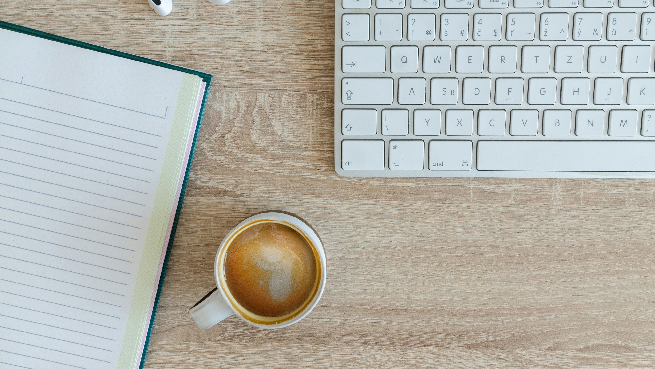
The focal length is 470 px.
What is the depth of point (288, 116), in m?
0.280
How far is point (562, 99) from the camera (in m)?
0.260
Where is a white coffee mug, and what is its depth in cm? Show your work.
Position in the image: (222, 293)
Endpoints: (198, 325), (316, 232)
Size in pixels = √((316 − 198)² + (325 − 232)²) = 150 px
Physical size ≈ 8.3 cm
Depth = focal length × physical size / size in pixels = 470 × 8.3 / 150 = 26.0 cm
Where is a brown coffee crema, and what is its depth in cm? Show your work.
Position in the image: (270, 269)
Endpoints: (244, 230), (297, 308)
Size in pixels = √((297 − 244)² + (308 − 230)²) = 94 px
Physical size ≈ 5.4 cm
Depth = focal length × physical size / size in pixels = 470 × 5.4 / 94 = 27.0 cm
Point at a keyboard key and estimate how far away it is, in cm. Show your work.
Position in the image: (367, 90)
Endpoints: (341, 90), (393, 91)
Size in pixels = √((393 − 341)² + (91 − 90)²) = 52 px
Physical size ≈ 2.9 cm
Depth = focal length × physical size / size in pixels = 470 × 2.9 / 52 = 26.2 cm
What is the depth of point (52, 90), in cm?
27.4
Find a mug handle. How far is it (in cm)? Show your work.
Position in the image: (210, 310)
Endpoints: (194, 321), (224, 300)
Size in pixels = √((224 − 194)² + (321 − 300)²) = 37 px
Physical size ≈ 2.1 cm
Depth = focal length × physical size / size in pixels = 470 × 2.1 / 37 = 26.7 cm
